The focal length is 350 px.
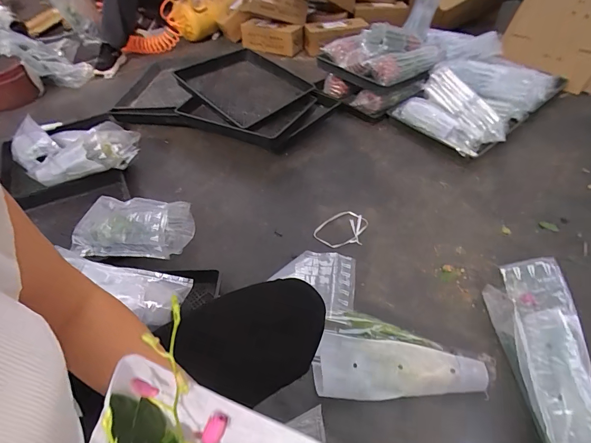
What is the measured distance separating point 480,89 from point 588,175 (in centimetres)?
46.4

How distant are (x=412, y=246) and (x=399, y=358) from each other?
1.296ft

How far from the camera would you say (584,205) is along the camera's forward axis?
42.14 inches

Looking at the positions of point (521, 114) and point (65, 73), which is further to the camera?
point (65, 73)

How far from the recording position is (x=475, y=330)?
2.698 ft

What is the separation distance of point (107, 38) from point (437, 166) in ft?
6.290

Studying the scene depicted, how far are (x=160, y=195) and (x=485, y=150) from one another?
1169mm

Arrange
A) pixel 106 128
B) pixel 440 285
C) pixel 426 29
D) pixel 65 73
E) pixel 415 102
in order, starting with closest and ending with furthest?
pixel 440 285 → pixel 106 128 → pixel 415 102 → pixel 426 29 → pixel 65 73

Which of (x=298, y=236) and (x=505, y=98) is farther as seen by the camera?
(x=505, y=98)

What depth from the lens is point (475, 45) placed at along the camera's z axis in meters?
1.456

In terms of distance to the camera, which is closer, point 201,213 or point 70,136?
point 201,213

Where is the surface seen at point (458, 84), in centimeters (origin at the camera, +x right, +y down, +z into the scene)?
(60.0, -50.3, 127.4)

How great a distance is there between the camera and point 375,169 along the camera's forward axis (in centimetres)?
123.6

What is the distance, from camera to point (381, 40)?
138.6cm

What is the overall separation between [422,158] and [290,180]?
47.6cm

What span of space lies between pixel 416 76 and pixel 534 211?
2.380 feet

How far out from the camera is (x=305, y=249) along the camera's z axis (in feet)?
3.357

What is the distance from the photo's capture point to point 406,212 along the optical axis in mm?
1103

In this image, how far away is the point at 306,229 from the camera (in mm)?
1054

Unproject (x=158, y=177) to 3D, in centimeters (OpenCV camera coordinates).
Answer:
(-50.4, -16.0, 127.3)

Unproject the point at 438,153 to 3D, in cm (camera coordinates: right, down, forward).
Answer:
(51.6, -24.5, 125.4)

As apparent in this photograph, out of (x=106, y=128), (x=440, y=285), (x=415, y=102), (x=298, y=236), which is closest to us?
(x=440, y=285)

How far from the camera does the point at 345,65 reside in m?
1.446
